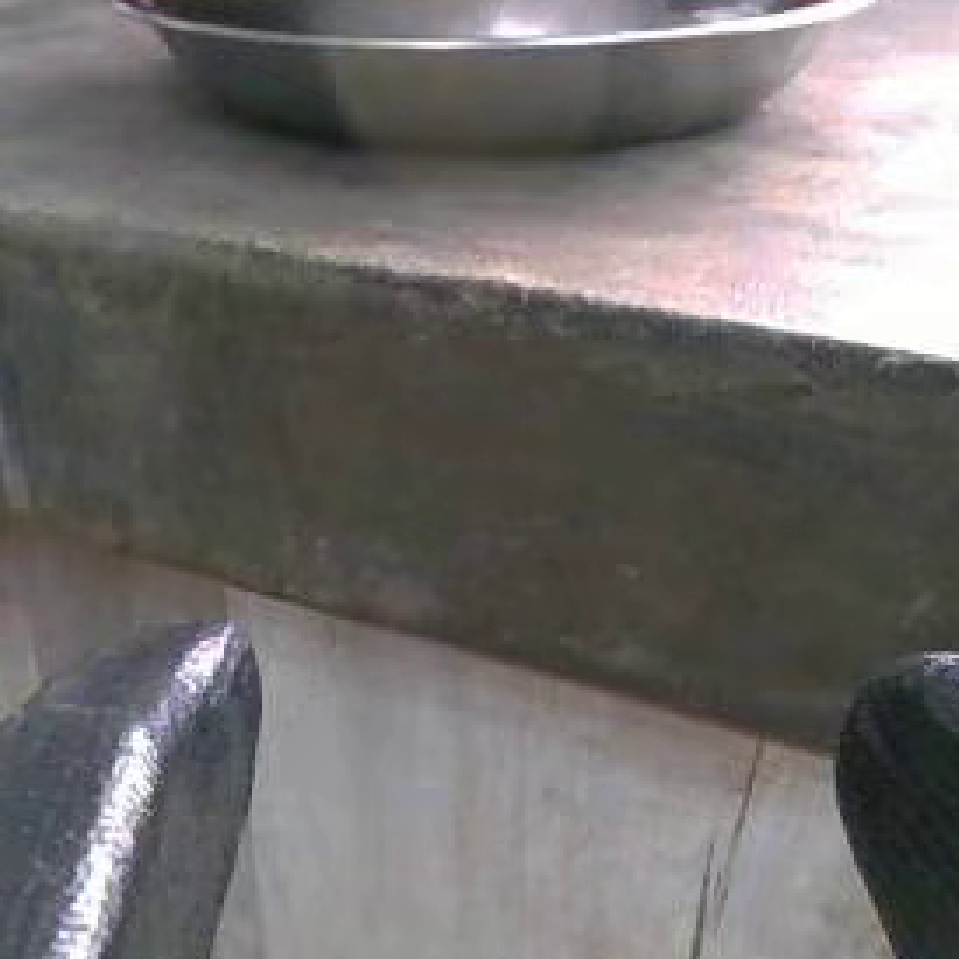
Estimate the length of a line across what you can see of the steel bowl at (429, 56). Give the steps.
Actual size ≈ 14.3 cm
Edge pixels: (183, 70), (816, 35)
Apparent size = √((816 − 183)² + (70 − 35)²) = 634 px
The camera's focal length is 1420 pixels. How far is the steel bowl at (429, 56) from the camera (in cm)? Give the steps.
Depth = focal length × actual size ÷ apparent size = 1420 × 14.3 ÷ 634 = 32.0 cm
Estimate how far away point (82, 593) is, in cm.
33.7
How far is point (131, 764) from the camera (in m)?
0.075
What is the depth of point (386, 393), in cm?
26.4
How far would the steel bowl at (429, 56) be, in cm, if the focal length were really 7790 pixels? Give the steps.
Depth = focal length × actual size ÷ apparent size = 7790 × 14.3 ÷ 634 = 175.7 cm
